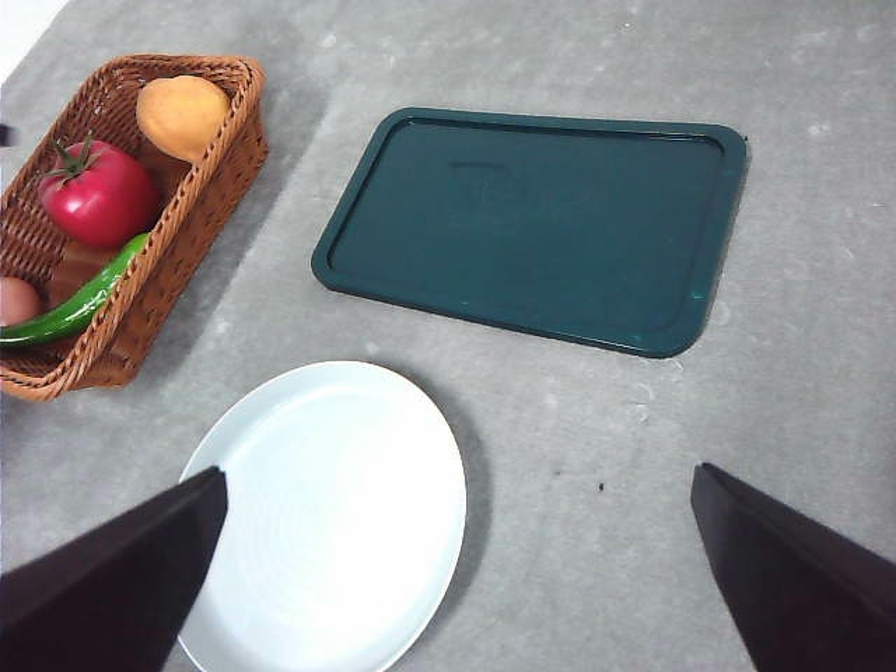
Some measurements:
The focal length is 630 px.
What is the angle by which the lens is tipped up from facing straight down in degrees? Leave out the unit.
32
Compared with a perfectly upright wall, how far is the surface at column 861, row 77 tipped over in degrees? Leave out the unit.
90
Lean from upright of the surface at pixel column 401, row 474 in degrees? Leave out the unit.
86
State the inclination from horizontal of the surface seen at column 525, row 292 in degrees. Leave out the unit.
1
